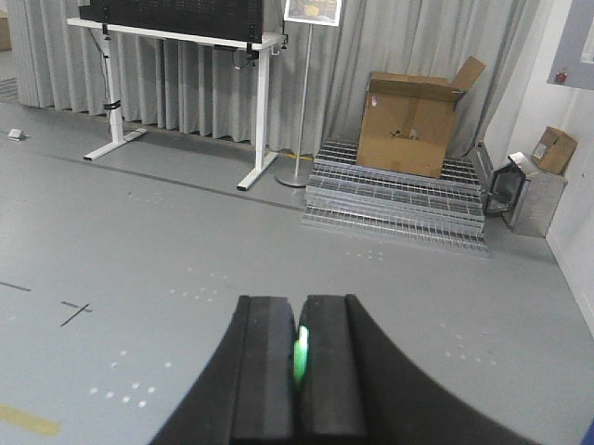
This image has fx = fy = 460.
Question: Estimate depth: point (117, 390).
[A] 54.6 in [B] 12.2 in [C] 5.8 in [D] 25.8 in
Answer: A

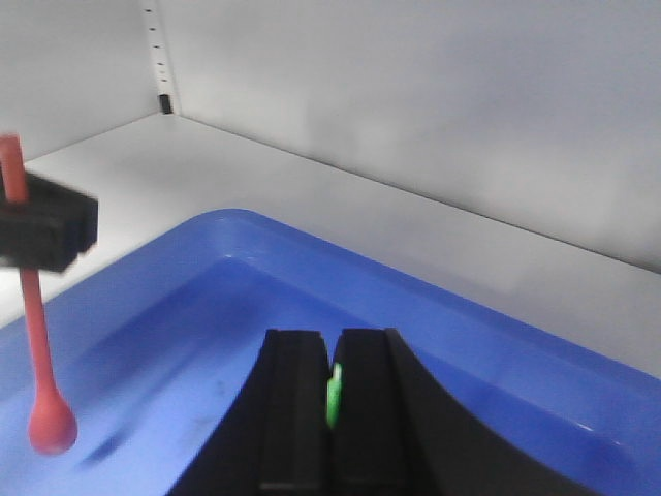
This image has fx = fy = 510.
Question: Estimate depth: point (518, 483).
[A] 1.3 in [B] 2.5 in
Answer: B

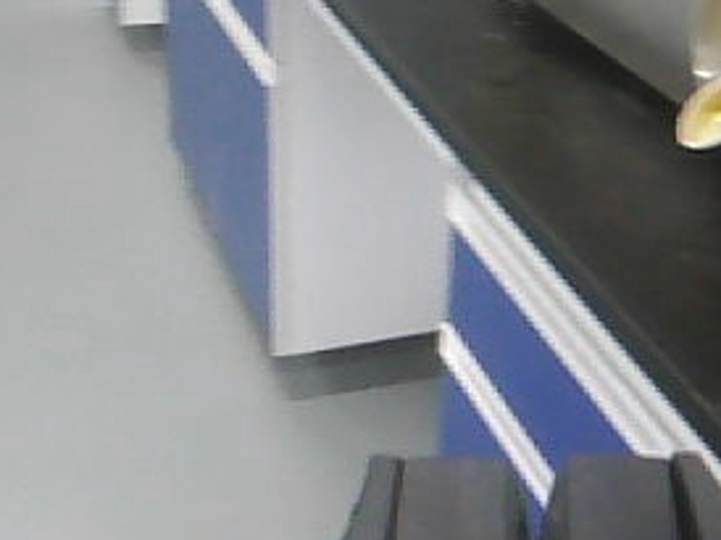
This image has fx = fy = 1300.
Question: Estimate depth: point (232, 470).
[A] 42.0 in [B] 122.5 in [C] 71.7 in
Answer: C

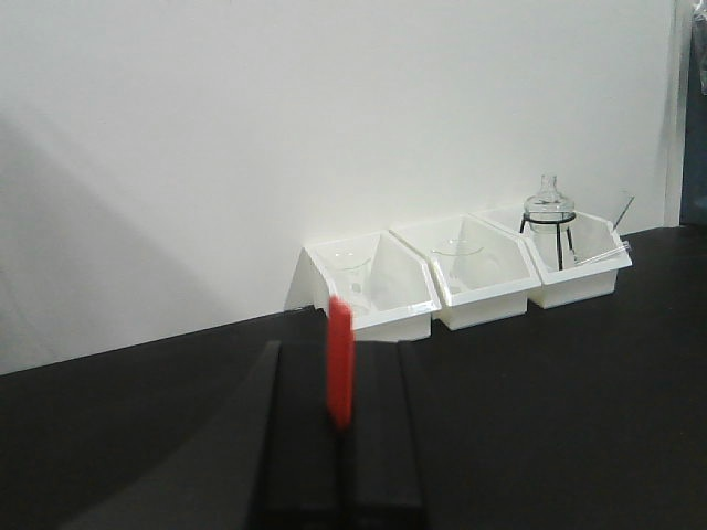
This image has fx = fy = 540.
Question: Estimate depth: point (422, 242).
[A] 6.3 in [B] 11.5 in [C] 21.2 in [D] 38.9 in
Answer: D

